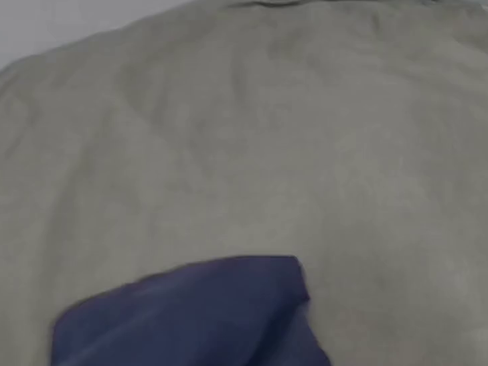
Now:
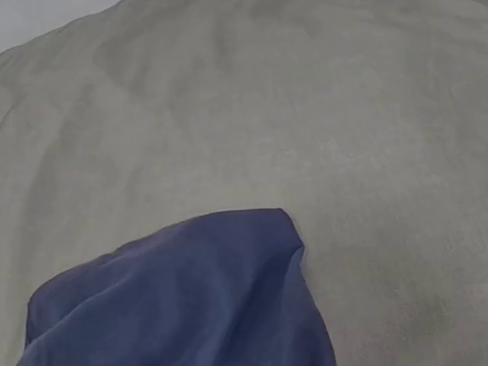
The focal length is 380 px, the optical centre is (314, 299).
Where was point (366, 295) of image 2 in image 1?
[368, 338]
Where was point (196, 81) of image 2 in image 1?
[214, 119]
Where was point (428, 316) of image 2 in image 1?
[421, 358]
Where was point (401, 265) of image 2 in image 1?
[400, 312]
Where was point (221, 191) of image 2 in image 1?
[238, 232]
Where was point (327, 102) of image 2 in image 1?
[338, 151]
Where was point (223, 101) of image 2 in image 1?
[240, 142]
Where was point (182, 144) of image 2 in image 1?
[201, 182]
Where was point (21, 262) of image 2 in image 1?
[42, 283]
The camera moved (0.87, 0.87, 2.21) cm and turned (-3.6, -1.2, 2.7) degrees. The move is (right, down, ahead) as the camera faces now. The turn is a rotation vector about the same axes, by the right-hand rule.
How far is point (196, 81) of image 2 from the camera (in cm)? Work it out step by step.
Same point in image 1: (214, 119)
Lens distortion: too large to triangulate
Estimated depth: about 28.4 cm
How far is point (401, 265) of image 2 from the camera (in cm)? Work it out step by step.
Same point in image 1: (400, 312)
Lens distortion: small
With the camera's turn undone = (400, 312) rotated by (3.6, 1.2, -2.7) degrees = (408, 284)
Parallax in y = 284 - 265 = 19 px
Pixels from centre = 284 - 299 = -15 px
Depth = (focal length * move down - pixels from centre * move ahead) / parallax = (380 * 0.87 - (-15) * 2.21) / 19 = (330.6 - (-33.15)) / 19 = 363.75 / 19 = 19.1 cm
